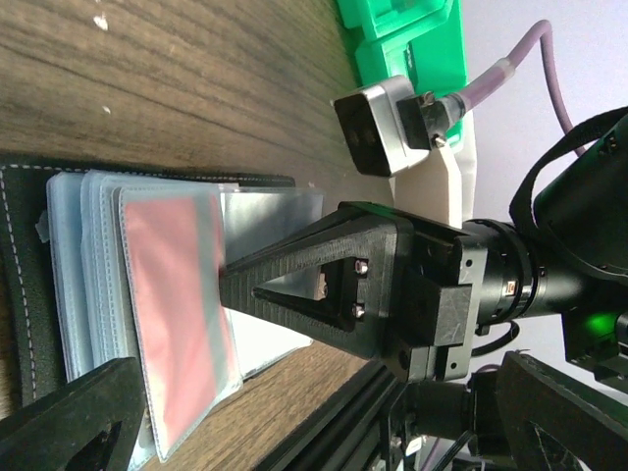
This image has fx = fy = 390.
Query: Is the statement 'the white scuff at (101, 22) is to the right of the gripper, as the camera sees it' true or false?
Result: false
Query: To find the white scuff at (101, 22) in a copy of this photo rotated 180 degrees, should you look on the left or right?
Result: right
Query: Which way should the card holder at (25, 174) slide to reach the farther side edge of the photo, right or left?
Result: right
